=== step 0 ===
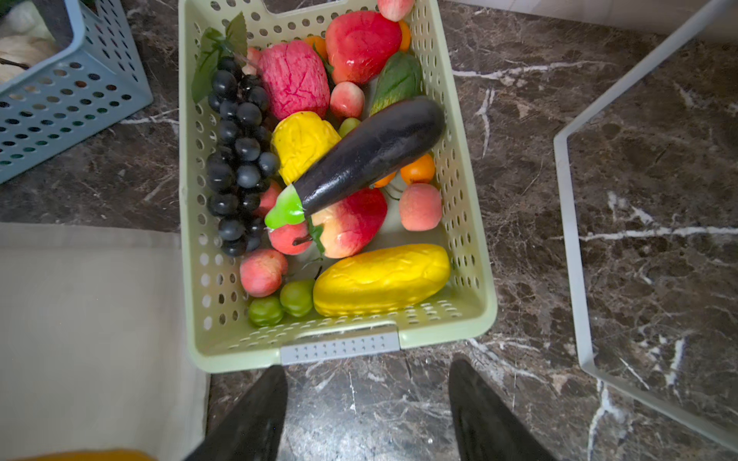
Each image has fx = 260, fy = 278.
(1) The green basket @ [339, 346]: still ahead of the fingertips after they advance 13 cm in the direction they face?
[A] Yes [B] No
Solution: B
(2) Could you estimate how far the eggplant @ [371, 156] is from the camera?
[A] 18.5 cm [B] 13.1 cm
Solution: A
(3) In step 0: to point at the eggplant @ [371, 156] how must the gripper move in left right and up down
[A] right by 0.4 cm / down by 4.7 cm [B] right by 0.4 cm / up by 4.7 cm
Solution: B
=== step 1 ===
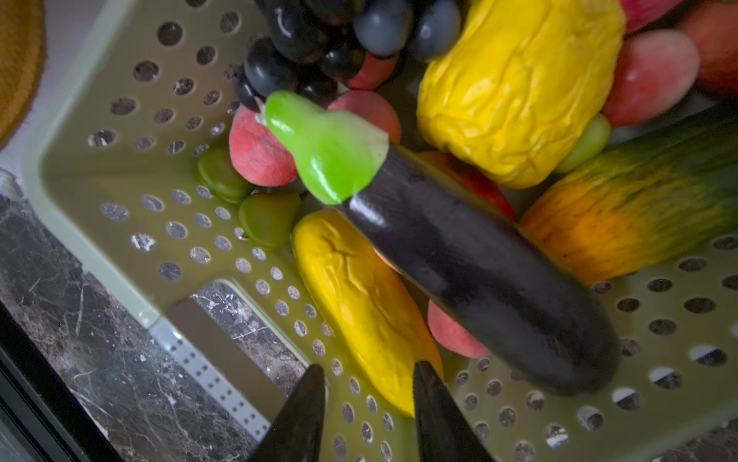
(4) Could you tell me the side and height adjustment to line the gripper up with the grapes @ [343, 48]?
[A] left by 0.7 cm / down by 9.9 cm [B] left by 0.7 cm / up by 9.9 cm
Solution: B
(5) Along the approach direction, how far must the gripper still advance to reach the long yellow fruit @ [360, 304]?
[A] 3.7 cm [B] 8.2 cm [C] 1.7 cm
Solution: A
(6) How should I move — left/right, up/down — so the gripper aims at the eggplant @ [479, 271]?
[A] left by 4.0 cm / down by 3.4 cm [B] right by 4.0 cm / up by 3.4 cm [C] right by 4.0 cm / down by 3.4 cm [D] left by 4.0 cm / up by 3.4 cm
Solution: B
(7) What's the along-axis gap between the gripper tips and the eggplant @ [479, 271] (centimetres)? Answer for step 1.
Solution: 1.3 cm
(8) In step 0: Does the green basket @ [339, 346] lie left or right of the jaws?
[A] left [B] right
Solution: A
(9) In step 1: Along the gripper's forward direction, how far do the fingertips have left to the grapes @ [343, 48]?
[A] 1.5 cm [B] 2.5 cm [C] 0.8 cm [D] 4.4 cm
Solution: D
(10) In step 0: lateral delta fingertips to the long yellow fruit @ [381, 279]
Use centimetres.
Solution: right by 1.2 cm
